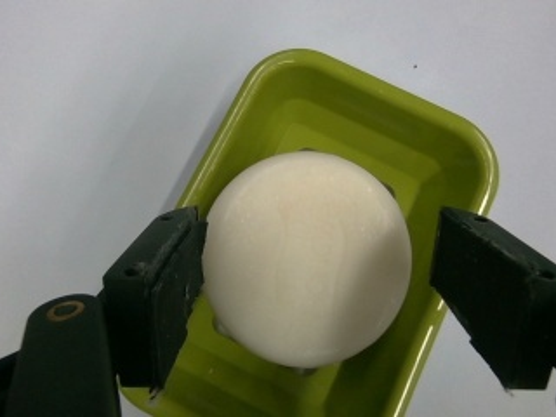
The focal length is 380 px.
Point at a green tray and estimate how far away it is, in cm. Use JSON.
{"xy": [445, 146], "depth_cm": 13.6}
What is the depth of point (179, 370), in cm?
13.3
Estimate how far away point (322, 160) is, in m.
0.115
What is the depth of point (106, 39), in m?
0.174
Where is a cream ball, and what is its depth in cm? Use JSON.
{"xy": [308, 259], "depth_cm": 10.7}
